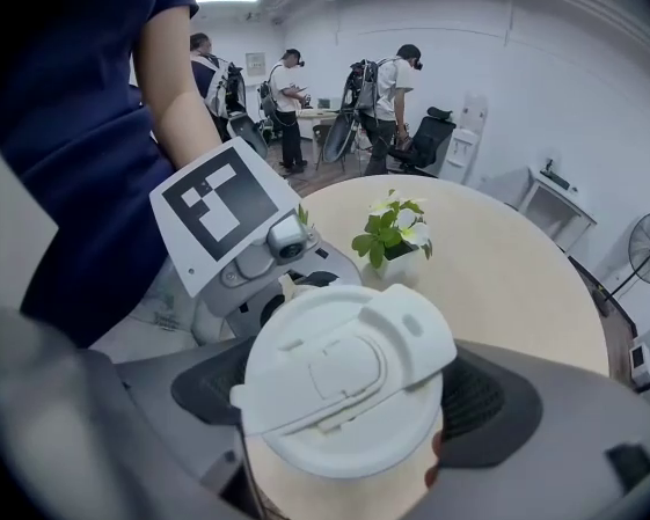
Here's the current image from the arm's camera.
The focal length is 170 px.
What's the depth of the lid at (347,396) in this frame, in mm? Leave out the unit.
53
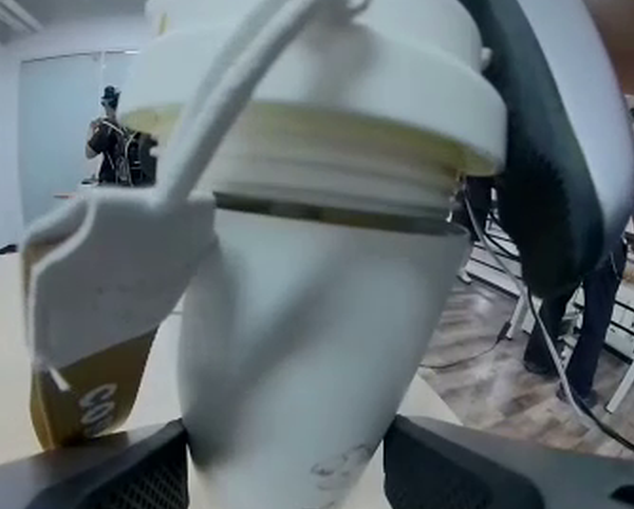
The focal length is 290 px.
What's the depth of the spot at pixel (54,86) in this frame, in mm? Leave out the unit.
2236
